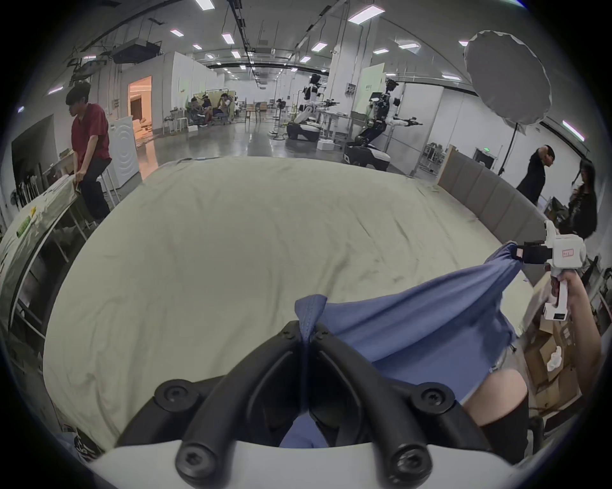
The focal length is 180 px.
The camera is separated from pixel (422,259) by 0.4 m.
Pixel (177,108) sits 3.8 m from the camera.
Of pixel (301,108) and pixel (188,147), the shallower in depth is pixel (188,147).
Between pixel (217,132) and pixel (414,257), the more distant from the lens is pixel (217,132).
In this image, the depth of pixel (423,147) is roughly 2.2 m.
